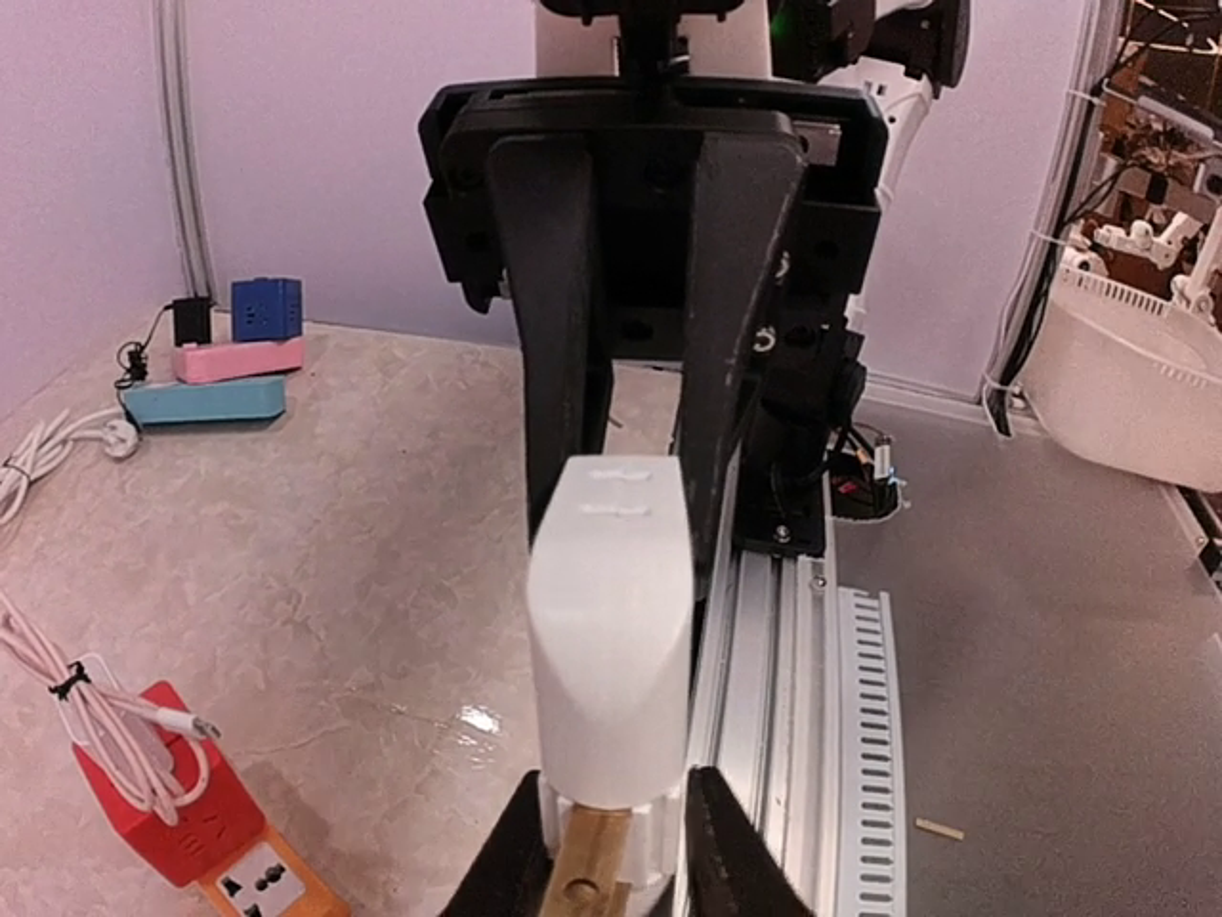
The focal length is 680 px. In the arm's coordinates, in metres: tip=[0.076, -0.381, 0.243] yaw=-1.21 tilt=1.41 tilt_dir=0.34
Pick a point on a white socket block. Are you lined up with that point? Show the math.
White socket block: at (608, 650)
Spot straight below the gripper: (621, 793)
Error right in the image ≈ -0.005 m
Error up in the image ≈ -0.008 m (measured in the arm's xy plane; from this camera angle, the point appears above the landing spot)
Image right, in the arm's axes = (cos(yaw), sin(yaw)) = (cos(-1.21), sin(-1.21)) = (0.353, -0.936)
Image up, in the arm's axes = (-sin(yaw), cos(yaw)) = (0.936, 0.353)
Move = error right × image right + error up × image up = -0.005 × (0.353, -0.936) + (-0.008) × (0.936, 0.353) = (-0.009, 0.002) m
Target = tip + move = (0.076, -0.381) + (-0.009, 0.002) = (0.067, -0.379) m
Length of the move = √((-0.009)² + 0.002²) = 0.009 m
Lined up (within 0.02 m)? 0.009 < 0.02, so yes
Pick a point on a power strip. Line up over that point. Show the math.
Power strip: at (197, 837)
Spot straight below the gripper: (621, 793)
Error right in the image ≈ -0.163 m
Error up in the image ≈ 0.038 m (measured in the arm's xy plane; from this camera angle, the point appears below the landing spot)
Image right, in the arm's axes = (cos(yaw), sin(yaw)) = (cos(-1.21), sin(-1.21)) = (0.353, -0.936)
Image up, in the arm's axes = (-sin(yaw), cos(yaw)) = (0.936, 0.353)
Move = error right × image right + error up × image up = -0.163 × (0.353, -0.936) + 0.038 × (0.936, 0.353) = (-0.022, 0.166) m
Target = tip + move = (0.076, -0.381) + (-0.022, 0.166) = (0.054, -0.215) m
Length of the move = √((-0.022)² + 0.166²) = 0.167 m
Lined up already (within 0.02 m)? 0.167 ≥ 0.02, so no
